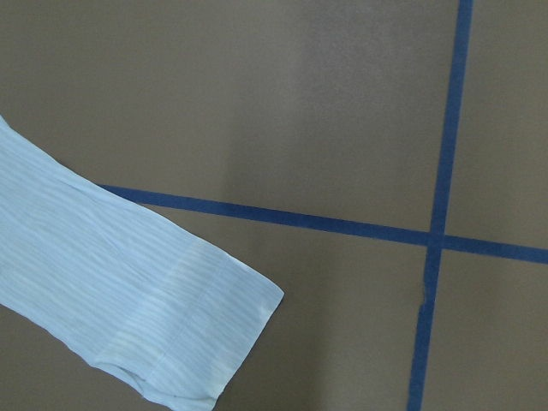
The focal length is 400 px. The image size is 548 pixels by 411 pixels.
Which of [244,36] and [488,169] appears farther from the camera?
[244,36]

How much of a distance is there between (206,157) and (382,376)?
0.20 metres

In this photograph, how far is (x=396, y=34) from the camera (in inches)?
11.40

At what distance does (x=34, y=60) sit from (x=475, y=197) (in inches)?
14.07

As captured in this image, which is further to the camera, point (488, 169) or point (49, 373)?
point (49, 373)

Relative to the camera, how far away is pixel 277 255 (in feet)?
0.94

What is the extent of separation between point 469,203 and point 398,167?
0.05 meters

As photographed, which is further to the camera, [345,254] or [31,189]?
[31,189]

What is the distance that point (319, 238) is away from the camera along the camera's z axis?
0.936 ft

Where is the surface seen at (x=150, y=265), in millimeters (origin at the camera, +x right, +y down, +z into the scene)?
(-94, 46, 298)

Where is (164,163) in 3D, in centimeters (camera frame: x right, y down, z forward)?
(-8.4, -3.1, 30.3)

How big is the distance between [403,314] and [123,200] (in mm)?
222

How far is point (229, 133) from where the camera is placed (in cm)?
29.9

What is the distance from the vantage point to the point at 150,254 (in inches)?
11.76

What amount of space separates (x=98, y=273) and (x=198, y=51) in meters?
0.19

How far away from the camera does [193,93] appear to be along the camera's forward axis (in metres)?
0.30

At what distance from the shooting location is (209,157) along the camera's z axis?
11.78 inches

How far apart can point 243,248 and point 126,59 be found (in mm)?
176

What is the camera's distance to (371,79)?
0.29 metres

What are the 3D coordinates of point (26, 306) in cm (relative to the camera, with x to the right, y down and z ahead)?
(-19.2, 7.9, 30.5)

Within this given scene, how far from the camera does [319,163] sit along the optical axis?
0.29 meters
